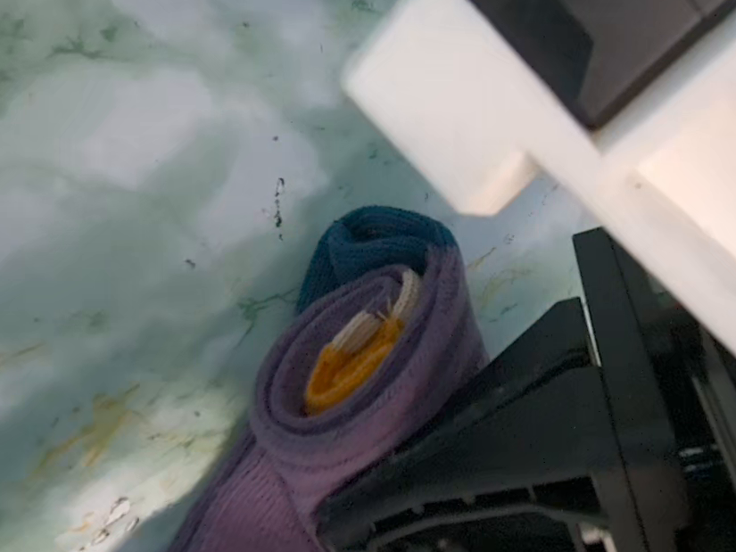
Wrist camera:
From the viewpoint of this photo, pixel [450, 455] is 12.1 centimeters away.
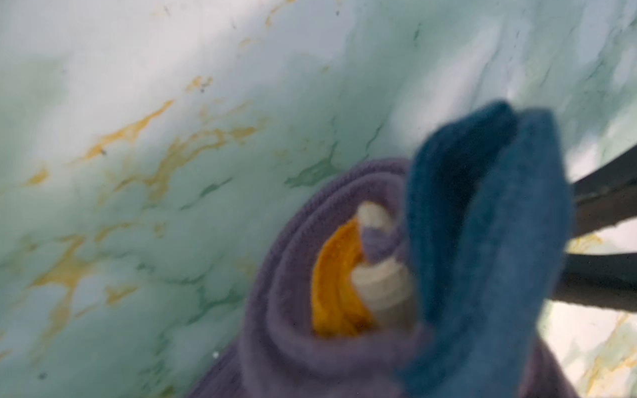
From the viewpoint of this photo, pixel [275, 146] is 8.3 centimeters away.
